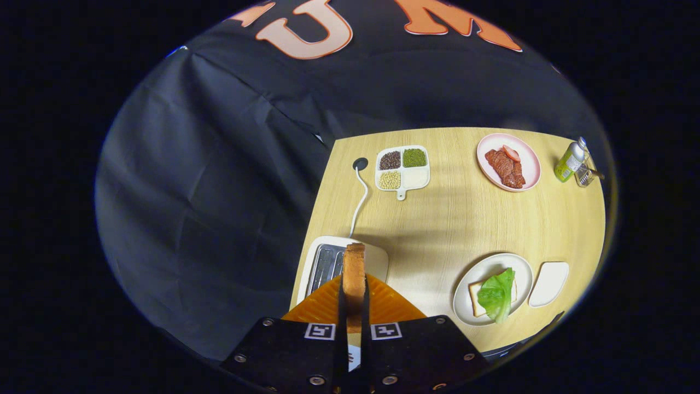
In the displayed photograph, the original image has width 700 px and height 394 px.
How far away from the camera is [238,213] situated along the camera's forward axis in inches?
26.05

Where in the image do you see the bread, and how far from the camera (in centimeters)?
(476, 306), 25.7 centimeters

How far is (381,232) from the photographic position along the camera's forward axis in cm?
44.8

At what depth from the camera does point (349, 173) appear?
580 millimetres

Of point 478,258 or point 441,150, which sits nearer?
point 478,258

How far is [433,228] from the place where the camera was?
394 millimetres

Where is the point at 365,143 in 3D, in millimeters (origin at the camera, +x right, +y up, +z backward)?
(35, 254, -614)

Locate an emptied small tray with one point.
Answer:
(548, 283)

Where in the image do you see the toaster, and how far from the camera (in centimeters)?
(328, 261), 30.4 centimeters

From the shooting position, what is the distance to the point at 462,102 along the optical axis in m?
0.420

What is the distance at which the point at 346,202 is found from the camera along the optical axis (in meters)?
0.535

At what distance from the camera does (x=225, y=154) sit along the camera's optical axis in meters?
0.614

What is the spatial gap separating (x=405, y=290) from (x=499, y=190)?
1.200 feet

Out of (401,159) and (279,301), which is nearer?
(401,159)

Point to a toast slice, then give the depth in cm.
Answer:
(355, 272), 11.9 cm

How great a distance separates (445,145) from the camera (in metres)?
0.468

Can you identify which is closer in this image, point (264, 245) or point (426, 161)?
point (426, 161)

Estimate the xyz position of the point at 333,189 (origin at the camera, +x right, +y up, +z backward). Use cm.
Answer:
(-7.0, 5.5, -57.9)

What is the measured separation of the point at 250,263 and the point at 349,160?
0.666m

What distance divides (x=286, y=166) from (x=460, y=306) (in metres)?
0.915

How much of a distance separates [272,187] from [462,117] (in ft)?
3.032

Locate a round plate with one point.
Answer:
(519, 267)
